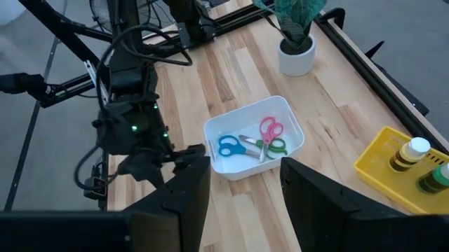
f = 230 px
Question: From the wrist camera's view, on which side of the gripper, left or right, could another object sit while sharing the yellow bottle located at 412,152's side?
Answer: Right.

Question: To bring the yellow bottle located at 412,152 to the middle of the view, should the viewport pan right or left?
Answer: Right.

Question: Which way should I slide the picture under the crop box to centre the green bottle located at 432,183, left or right?
Answer: Left.

